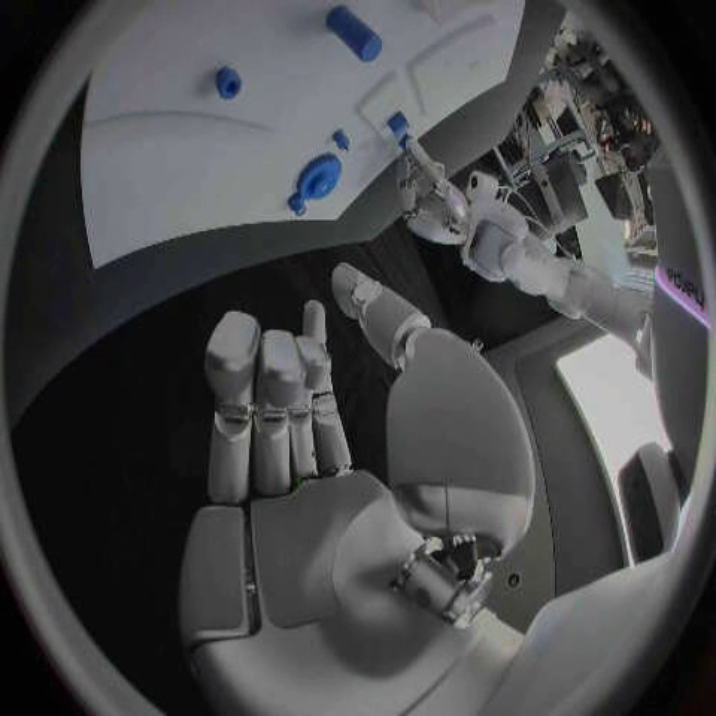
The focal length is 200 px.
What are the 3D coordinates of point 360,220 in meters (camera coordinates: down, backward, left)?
(-0.303, -0.502, -0.022)

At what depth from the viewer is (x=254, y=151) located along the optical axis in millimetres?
128

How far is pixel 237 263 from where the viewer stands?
0.936 feet

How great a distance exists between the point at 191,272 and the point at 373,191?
36.8 cm

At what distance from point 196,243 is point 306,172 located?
0.475ft

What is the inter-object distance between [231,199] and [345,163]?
158 mm

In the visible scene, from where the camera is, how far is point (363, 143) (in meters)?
0.21

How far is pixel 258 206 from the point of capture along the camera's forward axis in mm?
199

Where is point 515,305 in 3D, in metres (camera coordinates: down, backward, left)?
(-0.623, -2.349, -2.415)

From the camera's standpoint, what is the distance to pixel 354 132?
0.580ft

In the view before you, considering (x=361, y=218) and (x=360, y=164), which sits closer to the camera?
(x=360, y=164)

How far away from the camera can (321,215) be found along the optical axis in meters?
0.33

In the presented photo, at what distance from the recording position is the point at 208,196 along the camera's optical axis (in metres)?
0.13

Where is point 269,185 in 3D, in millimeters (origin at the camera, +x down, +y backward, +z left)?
(-153, -180, 92)

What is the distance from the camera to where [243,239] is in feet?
0.80

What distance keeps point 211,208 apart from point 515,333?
11.721 feet

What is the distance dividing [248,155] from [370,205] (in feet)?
1.24

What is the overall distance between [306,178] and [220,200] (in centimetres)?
10.1

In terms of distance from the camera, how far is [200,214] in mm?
142
